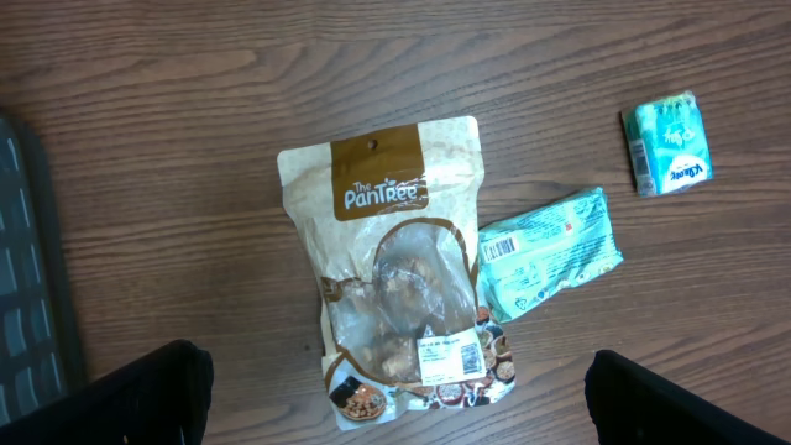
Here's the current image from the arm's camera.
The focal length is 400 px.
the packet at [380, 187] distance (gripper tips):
204 mm
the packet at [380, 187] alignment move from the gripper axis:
12 mm to the left, 32 mm down
